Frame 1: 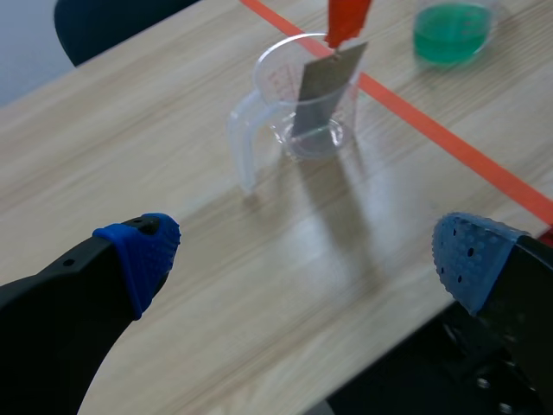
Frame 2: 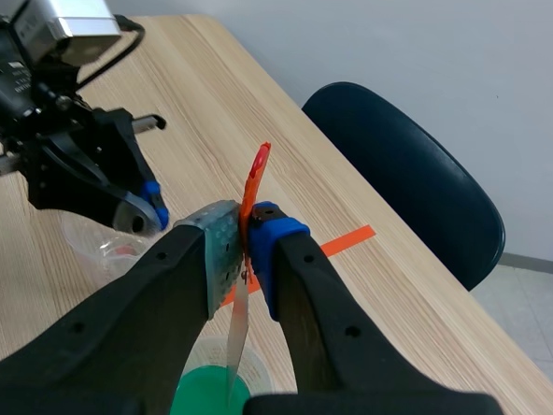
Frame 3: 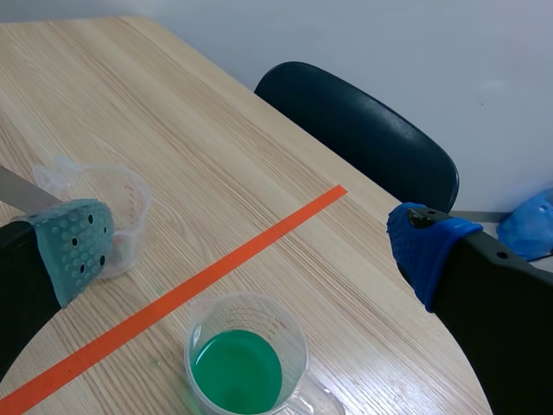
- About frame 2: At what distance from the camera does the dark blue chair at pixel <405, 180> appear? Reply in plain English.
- 59.9 centimetres or so.
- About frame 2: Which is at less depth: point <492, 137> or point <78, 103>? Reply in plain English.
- The nearer one is point <78, 103>.
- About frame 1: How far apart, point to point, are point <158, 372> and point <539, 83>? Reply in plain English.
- About 43.5 centimetres.
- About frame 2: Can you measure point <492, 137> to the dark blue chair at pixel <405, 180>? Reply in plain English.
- approx 64.0 centimetres
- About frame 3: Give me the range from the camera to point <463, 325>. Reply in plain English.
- Somewhere near 8.3 centimetres.
